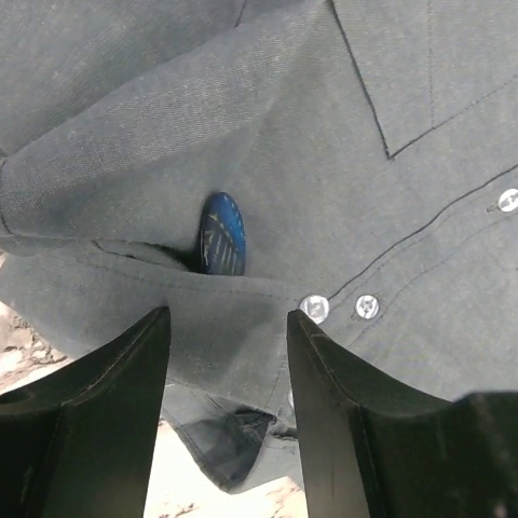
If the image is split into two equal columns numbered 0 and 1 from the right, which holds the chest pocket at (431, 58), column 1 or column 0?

Column 0.

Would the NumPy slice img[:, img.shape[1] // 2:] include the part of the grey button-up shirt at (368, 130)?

Yes.

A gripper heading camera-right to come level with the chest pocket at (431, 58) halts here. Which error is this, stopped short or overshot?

Stopped short.

